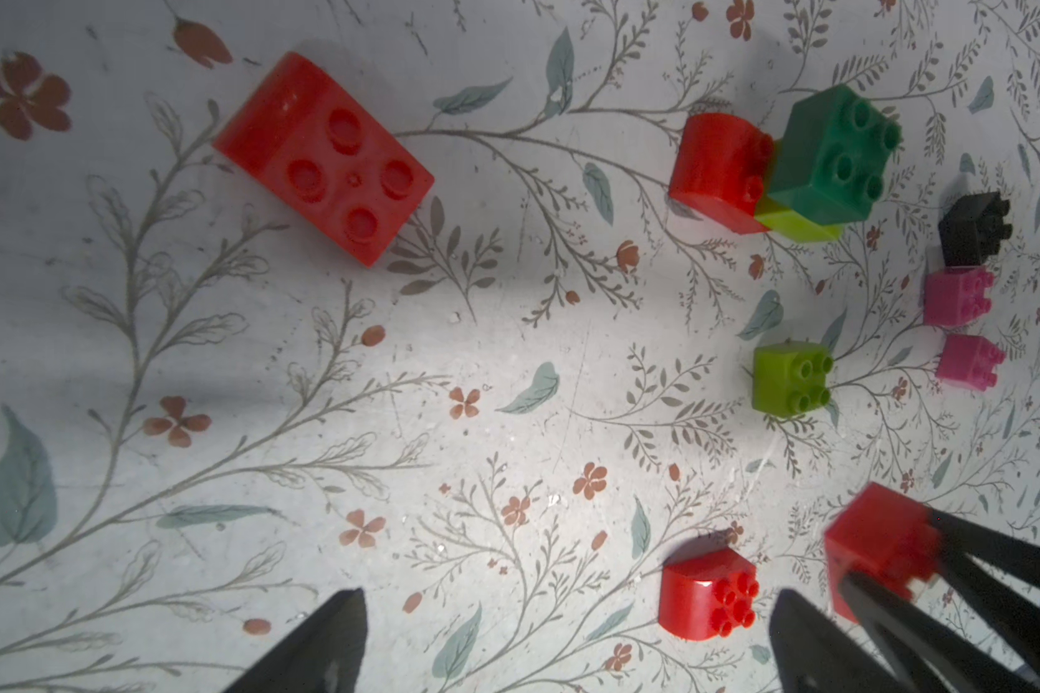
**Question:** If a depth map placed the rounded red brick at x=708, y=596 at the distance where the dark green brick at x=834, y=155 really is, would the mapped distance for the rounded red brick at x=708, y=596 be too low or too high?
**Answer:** too low

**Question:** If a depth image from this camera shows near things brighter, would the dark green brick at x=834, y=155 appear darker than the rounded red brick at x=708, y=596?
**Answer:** no

